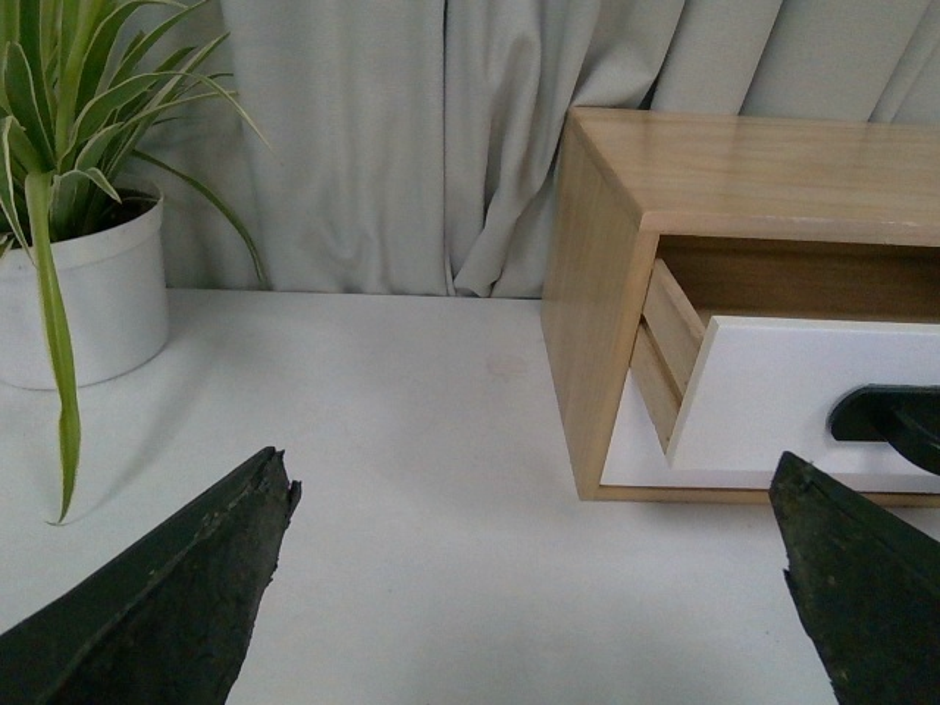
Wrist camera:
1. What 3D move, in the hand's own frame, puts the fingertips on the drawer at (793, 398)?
Right: 12.7 centimetres, down: 6.7 centimetres, forward: 12.6 centimetres.
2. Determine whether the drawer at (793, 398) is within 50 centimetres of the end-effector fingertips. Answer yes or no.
Yes.
